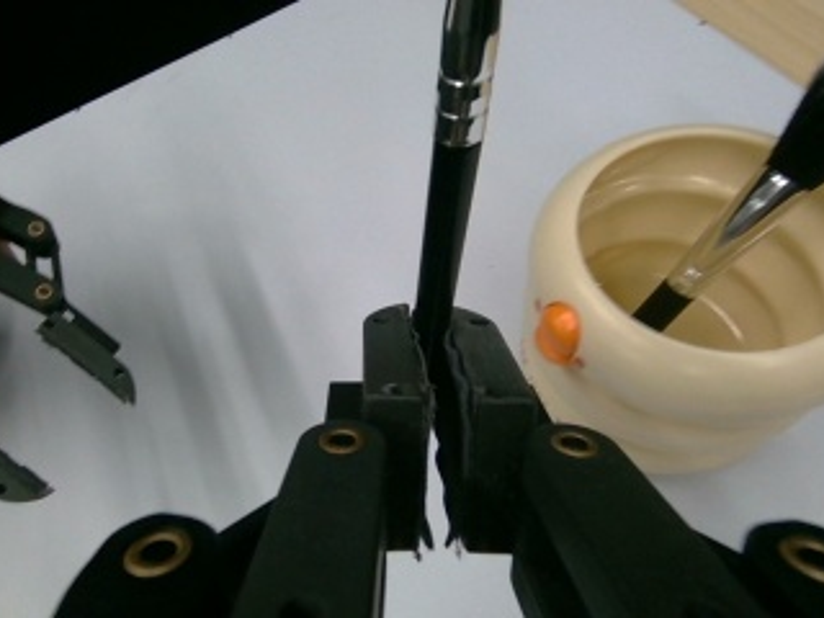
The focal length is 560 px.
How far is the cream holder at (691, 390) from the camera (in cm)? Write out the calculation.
Actual size ~ 9.8 cm
Edges: (609, 148), (789, 424)
Size in the image = sqrt((789 - 609)**2 + (424 - 148)**2) = 330 px
Depth = focal length * actual size / size in the image = 560 * 9.8 / 330 = 16.6 cm
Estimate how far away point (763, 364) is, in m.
0.15
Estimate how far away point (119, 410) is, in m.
0.29
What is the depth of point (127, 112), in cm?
40.3
